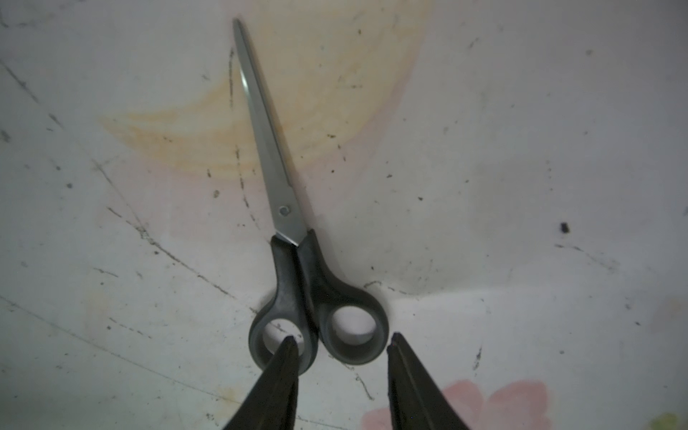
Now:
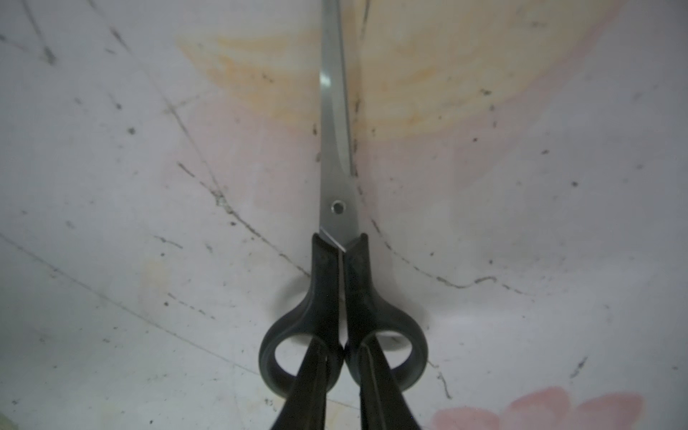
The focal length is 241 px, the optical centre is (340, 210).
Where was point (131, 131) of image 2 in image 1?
[69, 186]
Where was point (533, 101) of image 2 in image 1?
[369, 139]
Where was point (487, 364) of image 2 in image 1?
hidden
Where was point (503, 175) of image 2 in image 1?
[362, 196]
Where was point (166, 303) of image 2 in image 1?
[108, 327]
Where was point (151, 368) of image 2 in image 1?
[100, 391]
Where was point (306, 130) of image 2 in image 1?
[202, 174]
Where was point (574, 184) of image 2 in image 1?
[420, 199]
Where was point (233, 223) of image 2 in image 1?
[156, 252]
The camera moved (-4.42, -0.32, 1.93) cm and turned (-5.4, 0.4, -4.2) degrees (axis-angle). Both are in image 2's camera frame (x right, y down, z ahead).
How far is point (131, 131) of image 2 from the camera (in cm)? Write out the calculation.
Same point in image 1: (69, 186)
Lens distortion: small
Corrected for the turn = (69, 186) rotated by (5.4, -0.4, 4.2) degrees = (64, 142)
Shift in x = 64 - 131 = -67 px
Pixels from centre = 64 - 340 = -276 px
Depth = (focal length · move right - pixels from centre · move ahead) / shift = (241 · (-4.42) - (-276) · 1.93) / (-67) = (-1065.22 - (-532.68)) / (-67) = -532.54 / (-67) = 7.9 cm
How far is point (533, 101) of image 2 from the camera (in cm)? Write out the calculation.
Same point in image 1: (369, 139)
Lens distortion: small, but non-square pixels can throw off triangulation
Depth ≈ 7.1 cm
